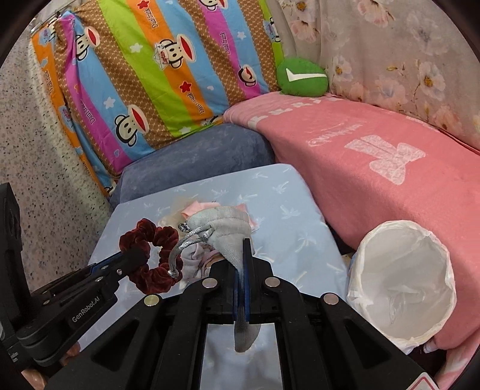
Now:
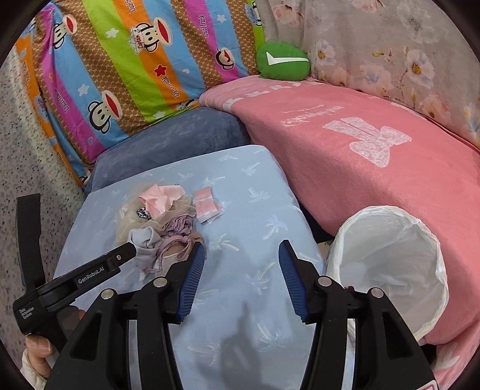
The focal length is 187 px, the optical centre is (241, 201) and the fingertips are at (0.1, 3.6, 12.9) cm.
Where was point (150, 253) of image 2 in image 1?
[193, 264]
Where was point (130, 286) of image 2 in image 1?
[173, 292]
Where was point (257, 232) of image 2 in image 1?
[289, 245]
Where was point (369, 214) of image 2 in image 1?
[386, 229]
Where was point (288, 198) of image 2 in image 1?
[315, 215]
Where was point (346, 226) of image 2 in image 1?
[366, 240]
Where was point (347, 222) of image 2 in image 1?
[367, 236]
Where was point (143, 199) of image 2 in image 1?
[186, 214]
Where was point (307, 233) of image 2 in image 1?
[332, 247]
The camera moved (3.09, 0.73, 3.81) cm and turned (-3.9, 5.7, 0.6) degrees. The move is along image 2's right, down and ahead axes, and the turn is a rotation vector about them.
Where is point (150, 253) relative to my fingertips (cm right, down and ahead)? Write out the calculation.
In image 1: (193, 264)
Lens distortion: too large to triangulate
Depth by eye: about 24.6 cm
Right of the camera: about -13.5 cm
Down from the camera: about 7.8 cm
From the fingertips = (right, down, depth) - fingertips = (-13.5, 7.8, 24.6) - (0.1, 3.6, 12.9) = (-13.6, 4.2, 11.7) cm
Would the fingertips close on that exact spot? no
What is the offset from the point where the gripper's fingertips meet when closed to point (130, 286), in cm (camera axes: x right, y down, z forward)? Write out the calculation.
In image 1: (173, 292)
Lens distortion: too large to triangulate
Depth by eye: about 26.3 cm
Right of the camera: about -19.6 cm
Down from the camera: about 14.9 cm
From the fingertips = (right, down, depth) - fingertips = (-19.6, 14.9, 26.3) - (0.1, 3.6, 12.9) = (-19.7, 11.3, 13.4) cm
Would the fingertips close on that exact spot? no
